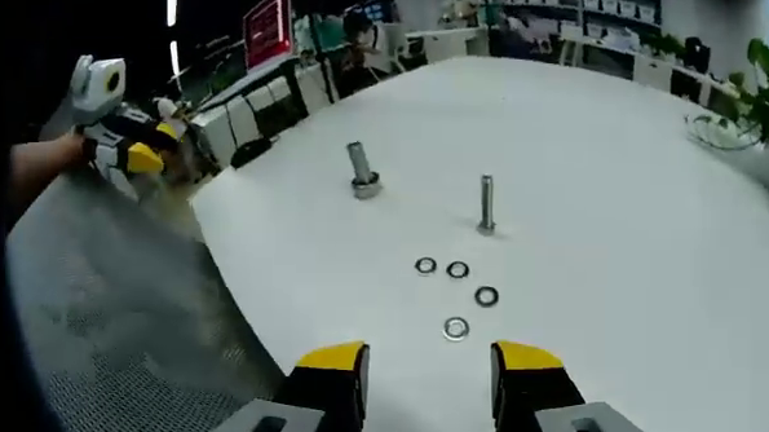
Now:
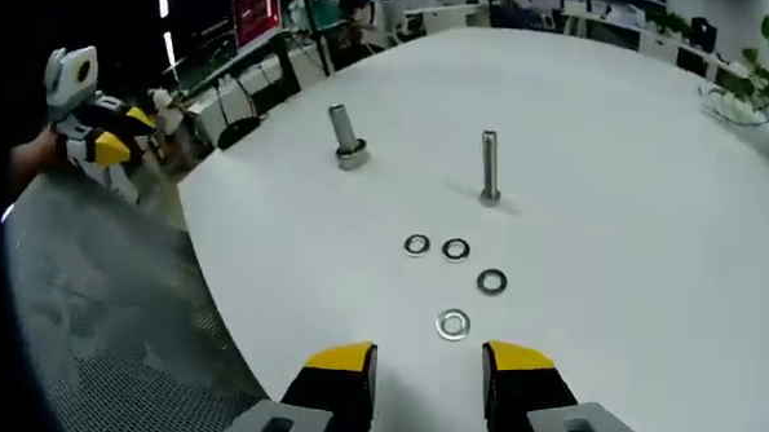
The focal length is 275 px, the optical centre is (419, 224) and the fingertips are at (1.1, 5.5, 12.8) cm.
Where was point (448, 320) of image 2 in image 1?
[451, 326]
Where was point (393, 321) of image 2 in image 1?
[403, 329]
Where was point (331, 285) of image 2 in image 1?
[349, 299]
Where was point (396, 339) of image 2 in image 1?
[402, 343]
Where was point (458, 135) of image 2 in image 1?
[459, 170]
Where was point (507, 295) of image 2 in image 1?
[499, 307]
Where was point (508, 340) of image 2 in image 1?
[516, 341]
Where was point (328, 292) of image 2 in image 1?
[346, 305]
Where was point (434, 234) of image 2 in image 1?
[440, 257]
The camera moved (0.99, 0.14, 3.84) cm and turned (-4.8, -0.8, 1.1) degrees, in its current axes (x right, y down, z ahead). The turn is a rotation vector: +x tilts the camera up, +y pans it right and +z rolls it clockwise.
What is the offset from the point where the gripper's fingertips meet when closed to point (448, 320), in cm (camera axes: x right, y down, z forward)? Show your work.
Match in image 1: (451, 326)
Lens distortion: too large to triangulate
Estimated depth: about 15.4 cm
Right of the camera: about 1.7 cm
Down from the camera: about 5.6 cm
Offset = (right, down, depth) - fingertips = (1.7, 5.6, 15.4) - (1.1, 5.5, 12.8) = (0.6, 0.1, 2.6) cm
Would the fingertips close on that exact spot? no
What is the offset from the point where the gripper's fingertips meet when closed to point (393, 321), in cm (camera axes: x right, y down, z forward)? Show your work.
Match in image 1: (403, 329)
Lens distortion: small
Without the rotation = (403, 329) rotated by (4.8, 0.8, -1.1) degrees = (409, 304)
Parallax in y = 304 - 321 = -17 px
Pixels from centre = 304 - 224 = 80 px
Depth = (focal length * move down - pixels from centre * move ahead) / parallax = (275 * 0.14 - 80 * 3.84) / (-17) = (38.5 - 307.2) / (-17) = -268.7 / (-17) = 15.8 cm
Right of the camera: about -1.6 cm
Down from the camera: about 5.8 cm
Offset = (right, down, depth) - fingertips = (-1.6, 5.8, 15.8) - (1.1, 5.5, 12.8) = (-2.7, 0.3, 3.0) cm
Would the fingertips close on that exact spot? no
